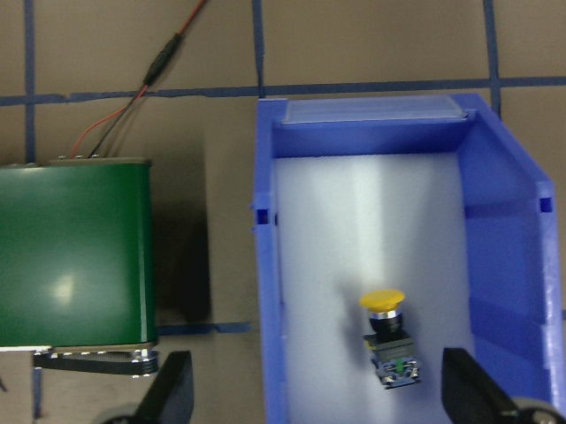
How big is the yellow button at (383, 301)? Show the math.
True span ≈ 3.6 cm
Edge pixels: (360, 301), (401, 301)
Apparent span = 401 - 360 = 41 px
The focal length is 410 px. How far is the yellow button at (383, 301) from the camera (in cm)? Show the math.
Depth = focal length * true span / apparent span = 410 * 3.6 / 41 = 36.0 cm
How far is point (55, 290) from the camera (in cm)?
34.2
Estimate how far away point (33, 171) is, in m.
0.346
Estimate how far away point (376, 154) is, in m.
0.392
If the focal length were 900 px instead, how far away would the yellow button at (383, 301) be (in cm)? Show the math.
Depth = focal length * true span / apparent span = 900 * 3.6 / 41 = 79.0 cm
